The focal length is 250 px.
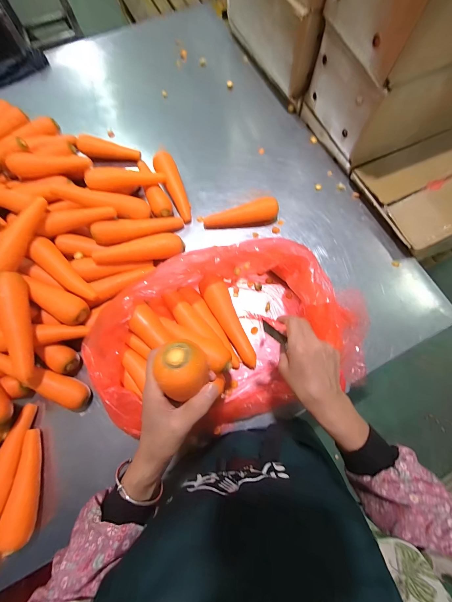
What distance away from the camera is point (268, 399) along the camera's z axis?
508mm

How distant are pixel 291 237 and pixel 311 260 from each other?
16.0 cm

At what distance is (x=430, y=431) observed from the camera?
1232 mm

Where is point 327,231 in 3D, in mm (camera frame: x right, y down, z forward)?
(254, -172, 625)

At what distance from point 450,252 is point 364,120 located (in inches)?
43.90

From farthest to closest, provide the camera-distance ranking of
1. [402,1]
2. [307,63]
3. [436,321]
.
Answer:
[307,63], [436,321], [402,1]

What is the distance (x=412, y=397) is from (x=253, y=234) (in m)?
1.270

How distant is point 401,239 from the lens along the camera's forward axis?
23.51 inches

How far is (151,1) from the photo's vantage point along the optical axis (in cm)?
176.1

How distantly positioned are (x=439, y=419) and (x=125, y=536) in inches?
61.56

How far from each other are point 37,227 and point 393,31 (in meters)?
0.737

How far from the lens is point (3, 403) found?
1.470 ft

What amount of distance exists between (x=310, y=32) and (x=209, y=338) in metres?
0.720

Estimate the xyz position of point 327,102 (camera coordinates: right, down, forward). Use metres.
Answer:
(0.248, -0.483, 0.608)

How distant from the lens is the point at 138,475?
268mm

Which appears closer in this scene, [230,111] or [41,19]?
[230,111]

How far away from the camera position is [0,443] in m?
0.464

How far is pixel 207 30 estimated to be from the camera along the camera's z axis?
807 millimetres

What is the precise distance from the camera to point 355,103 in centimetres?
54.1

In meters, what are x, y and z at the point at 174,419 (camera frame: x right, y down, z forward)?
(-0.053, 0.122, 0.257)

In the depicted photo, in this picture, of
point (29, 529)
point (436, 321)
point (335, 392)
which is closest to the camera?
point (335, 392)

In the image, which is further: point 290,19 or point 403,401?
point 403,401

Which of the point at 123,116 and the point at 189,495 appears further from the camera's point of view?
the point at 123,116
